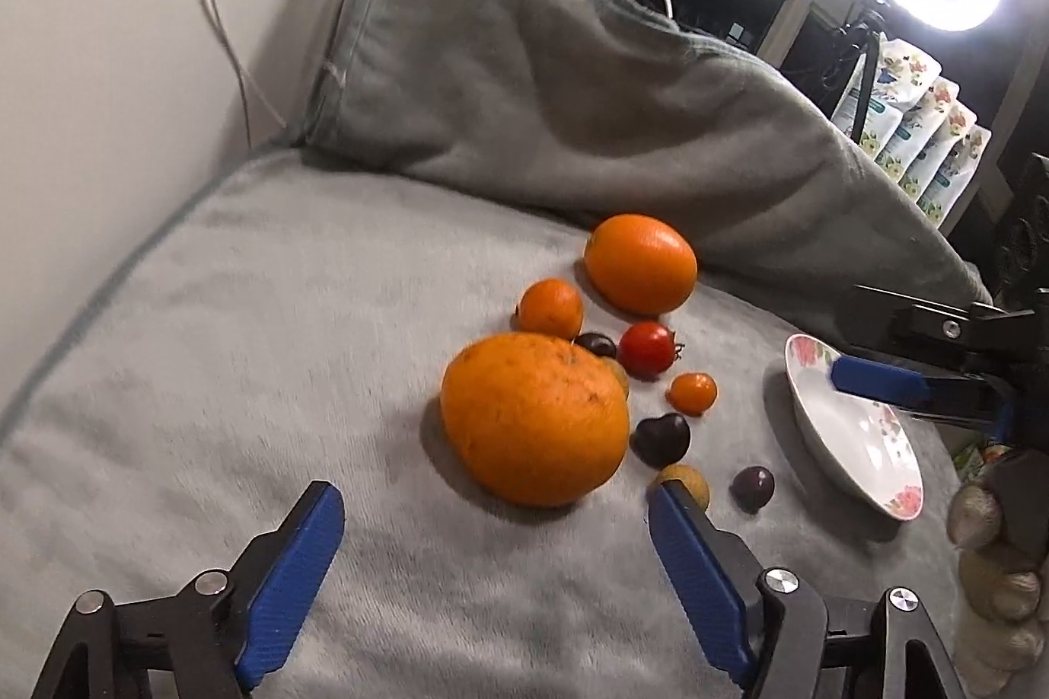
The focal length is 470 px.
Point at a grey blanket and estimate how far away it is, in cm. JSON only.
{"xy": [492, 671], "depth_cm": 12.6}
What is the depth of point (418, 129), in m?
0.30
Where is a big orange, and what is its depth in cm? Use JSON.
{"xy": [636, 259], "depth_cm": 27.5}
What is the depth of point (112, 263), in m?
0.17
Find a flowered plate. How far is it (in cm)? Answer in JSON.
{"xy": [856, 438], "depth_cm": 30.7}
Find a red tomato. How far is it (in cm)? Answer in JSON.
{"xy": [648, 348], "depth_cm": 25.3}
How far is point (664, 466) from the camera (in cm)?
21.8
